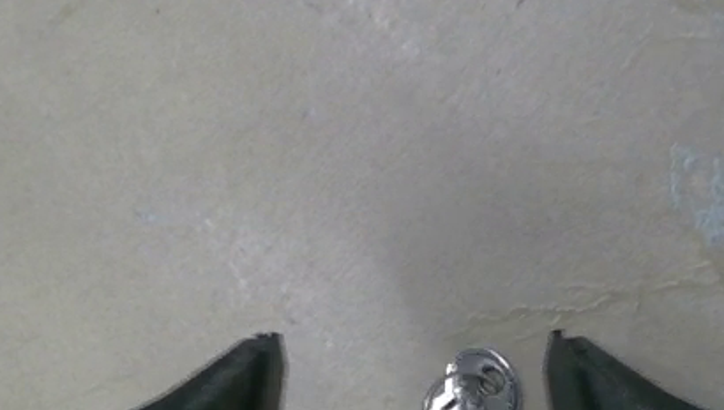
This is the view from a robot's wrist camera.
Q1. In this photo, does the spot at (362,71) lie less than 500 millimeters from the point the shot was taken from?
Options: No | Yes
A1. Yes

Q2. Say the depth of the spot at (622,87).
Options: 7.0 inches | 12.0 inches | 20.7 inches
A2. 7.0 inches

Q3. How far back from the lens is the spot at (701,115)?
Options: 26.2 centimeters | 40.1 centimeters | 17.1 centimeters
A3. 17.1 centimeters

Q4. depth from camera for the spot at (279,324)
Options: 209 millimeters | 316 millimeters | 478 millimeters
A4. 209 millimeters

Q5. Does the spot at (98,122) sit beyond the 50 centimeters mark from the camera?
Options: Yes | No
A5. No

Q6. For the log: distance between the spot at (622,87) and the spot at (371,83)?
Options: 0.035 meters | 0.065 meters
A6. 0.065 meters

